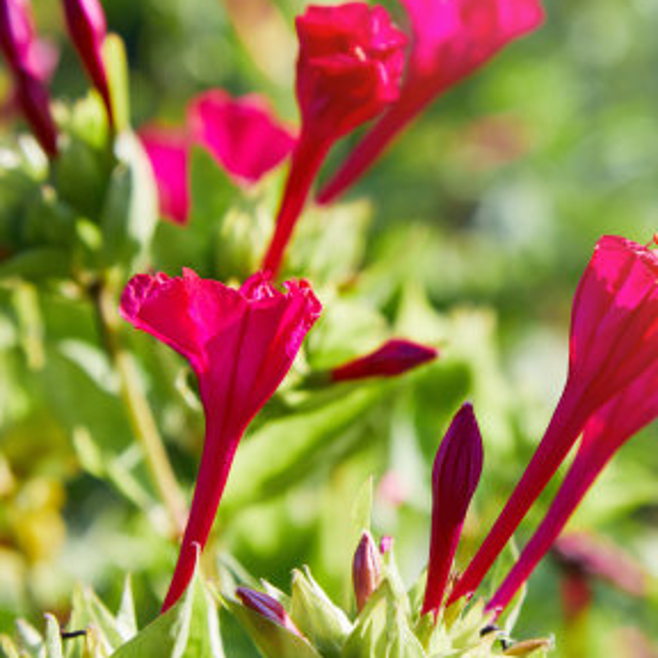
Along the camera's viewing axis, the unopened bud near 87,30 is 0.262 meters out.
